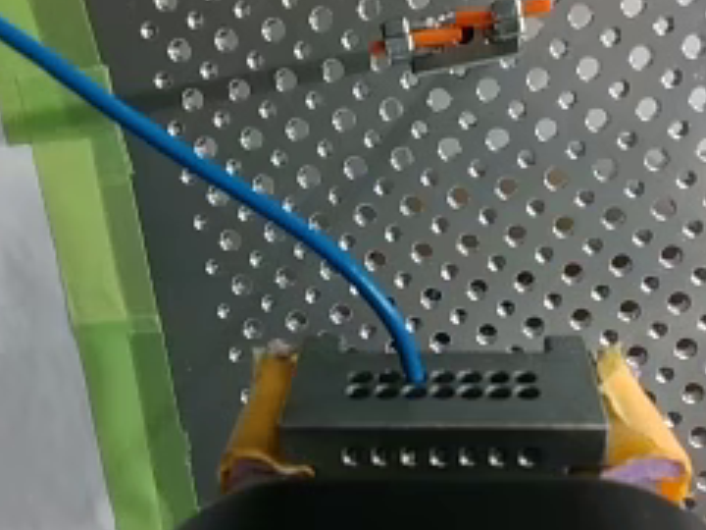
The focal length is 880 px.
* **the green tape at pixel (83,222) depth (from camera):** 0.393 m
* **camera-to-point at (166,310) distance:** 0.397 m
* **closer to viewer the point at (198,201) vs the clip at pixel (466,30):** The clip at pixel (466,30)
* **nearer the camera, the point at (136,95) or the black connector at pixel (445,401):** The black connector at pixel (445,401)
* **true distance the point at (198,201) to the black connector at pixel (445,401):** 0.283 m
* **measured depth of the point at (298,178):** 0.372 m
